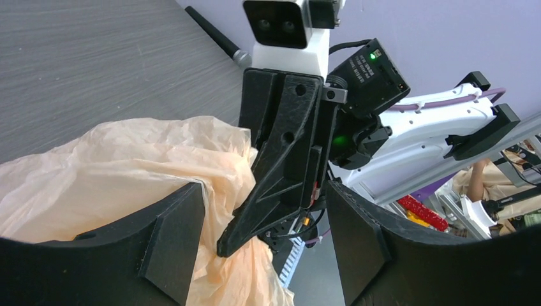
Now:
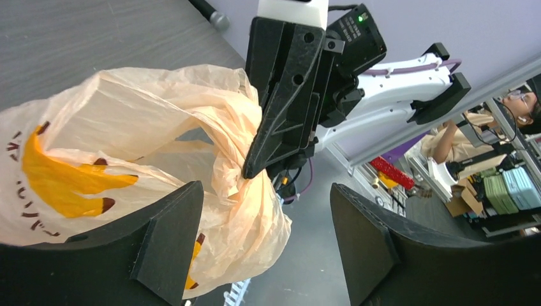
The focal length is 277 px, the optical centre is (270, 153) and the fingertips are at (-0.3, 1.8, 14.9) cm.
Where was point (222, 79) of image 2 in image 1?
[226, 136]
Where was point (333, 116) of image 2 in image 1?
[355, 159]
